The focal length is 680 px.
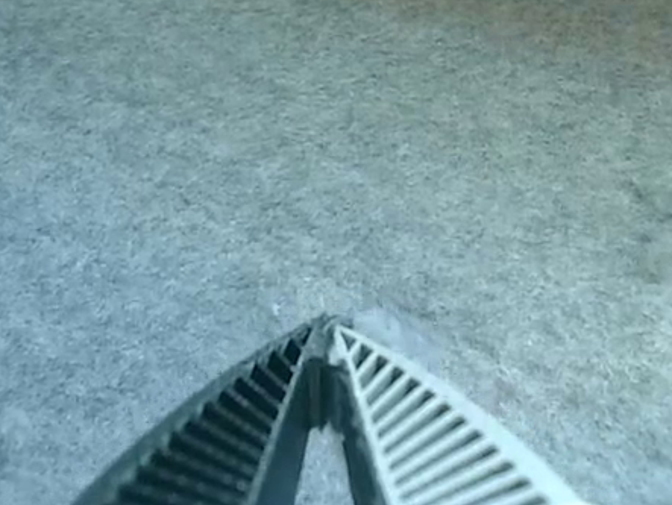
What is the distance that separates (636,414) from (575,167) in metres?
0.127

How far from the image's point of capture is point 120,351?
10.51 inches

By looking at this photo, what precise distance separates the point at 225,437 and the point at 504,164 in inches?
9.87

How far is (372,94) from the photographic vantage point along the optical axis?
361 mm

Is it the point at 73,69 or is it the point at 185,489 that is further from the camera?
the point at 73,69

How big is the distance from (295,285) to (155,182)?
9.4 cm

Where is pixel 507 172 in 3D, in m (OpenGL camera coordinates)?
(0.081, 0.038, -0.318)

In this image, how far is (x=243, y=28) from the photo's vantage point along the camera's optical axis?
0.410 metres

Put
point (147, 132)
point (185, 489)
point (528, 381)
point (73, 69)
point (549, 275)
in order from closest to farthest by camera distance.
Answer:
point (185, 489), point (528, 381), point (549, 275), point (147, 132), point (73, 69)

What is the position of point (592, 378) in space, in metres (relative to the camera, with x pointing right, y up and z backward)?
(0.093, -0.046, -0.247)

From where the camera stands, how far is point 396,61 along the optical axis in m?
0.380

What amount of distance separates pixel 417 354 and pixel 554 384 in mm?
50

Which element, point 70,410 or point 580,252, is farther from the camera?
point 580,252

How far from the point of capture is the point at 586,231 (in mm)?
292

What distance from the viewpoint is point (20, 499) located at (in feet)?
0.760

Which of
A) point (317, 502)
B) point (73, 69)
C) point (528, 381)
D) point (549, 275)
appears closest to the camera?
point (317, 502)

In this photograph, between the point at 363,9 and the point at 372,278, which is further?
the point at 363,9

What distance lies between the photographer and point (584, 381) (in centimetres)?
24.6

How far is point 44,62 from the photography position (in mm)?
395

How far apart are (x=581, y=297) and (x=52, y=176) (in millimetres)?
248

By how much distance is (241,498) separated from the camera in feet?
0.294

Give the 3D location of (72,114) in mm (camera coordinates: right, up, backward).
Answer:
(-138, 72, -364)

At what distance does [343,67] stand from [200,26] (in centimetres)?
9.7
